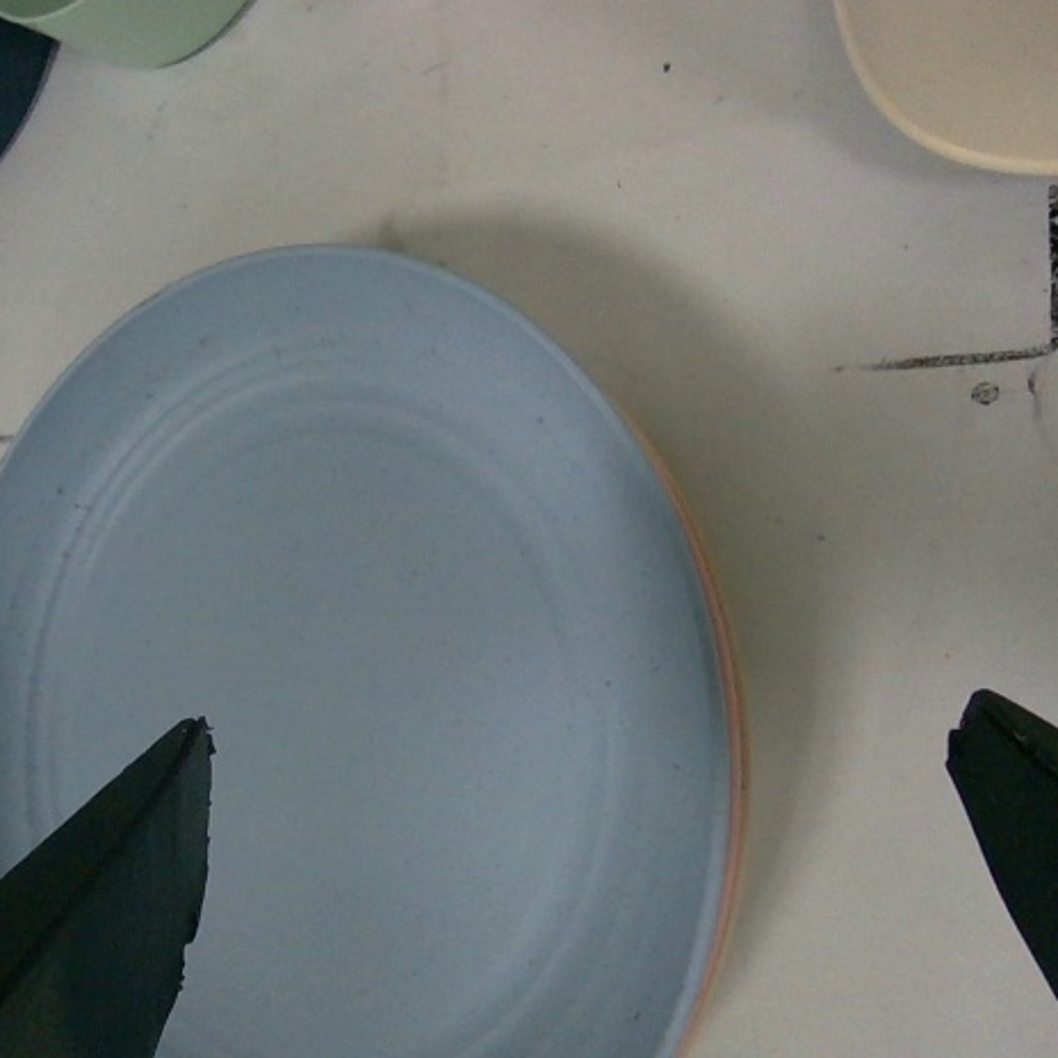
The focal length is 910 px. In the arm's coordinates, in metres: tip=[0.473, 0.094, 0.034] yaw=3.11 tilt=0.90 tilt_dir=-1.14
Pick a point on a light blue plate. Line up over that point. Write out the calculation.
Light blue plate: at (324, 511)
Going straight down, the gripper lands at: (714, 740)
Error right in the image ~ -0.104 m
Error up in the image ~ 0.059 m
Image right, in the arm's axes = (cos(yaw), sin(yaw)) = (cos(3.11), sin(3.11)) = (-1.000, 0.032)
Image up, in the arm's axes = (-sin(yaw), cos(yaw)) = (-0.032, -1.000)
Move = error right * image right + error up * image up = -0.104 * (-1.000, 0.032) + 0.059 * (-0.032, -1.000) = (0.102, -0.062) m
New position = tip + move = (0.473, 0.094) + (0.102, -0.062) = (0.575, 0.032) m
Distance to move = sqrt(0.102**2 + (-0.062)**2) = 0.119 m
Lined up already (within 0.02 m)? 0.119 >= 0.02, so no
